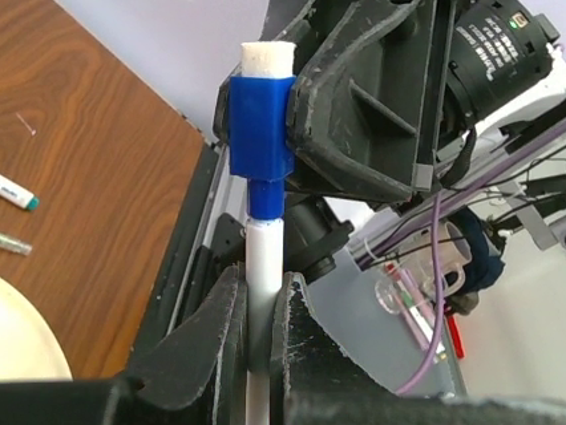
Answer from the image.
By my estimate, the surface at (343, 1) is 7.6 inches from the camera.
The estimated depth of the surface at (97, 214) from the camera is 19.0 inches.
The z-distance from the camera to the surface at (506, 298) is 114.1 inches.
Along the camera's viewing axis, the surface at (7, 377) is 12.9 inches out.
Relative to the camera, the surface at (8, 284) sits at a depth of 14.1 inches.
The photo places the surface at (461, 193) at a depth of 31.1 inches.
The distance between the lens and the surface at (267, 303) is 5.0 inches.
